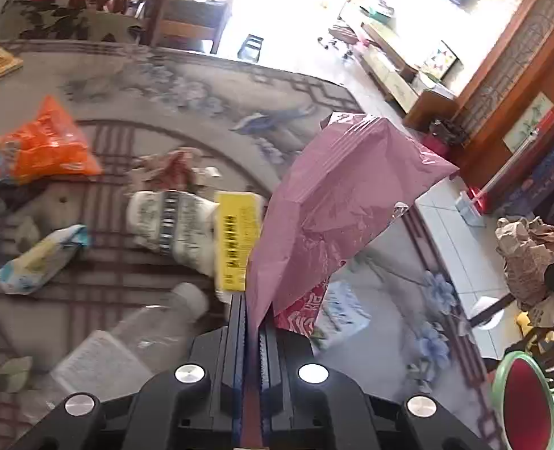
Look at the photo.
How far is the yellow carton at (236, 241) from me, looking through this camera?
0.30 metres
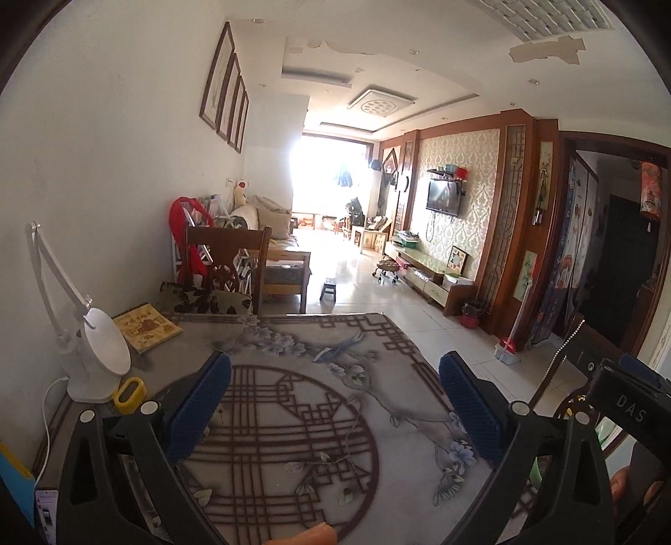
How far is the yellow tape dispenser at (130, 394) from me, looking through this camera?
0.34 metres
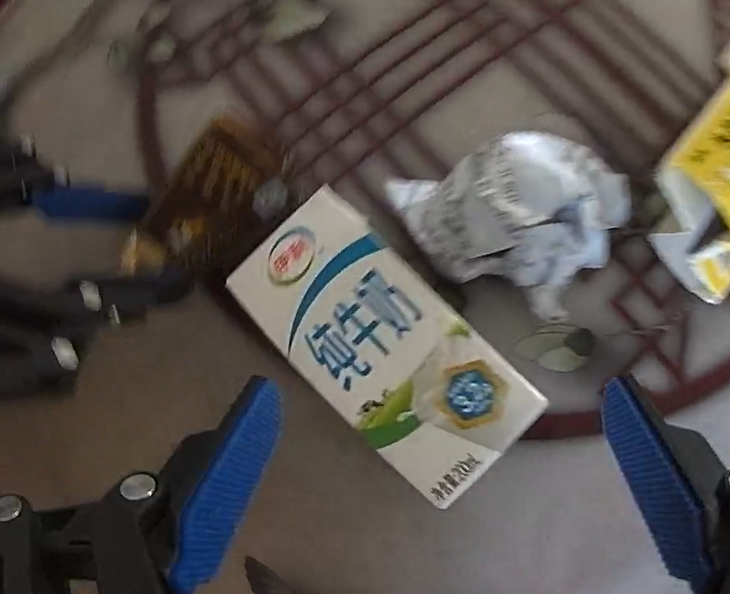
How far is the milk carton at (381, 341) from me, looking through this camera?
0.17 metres
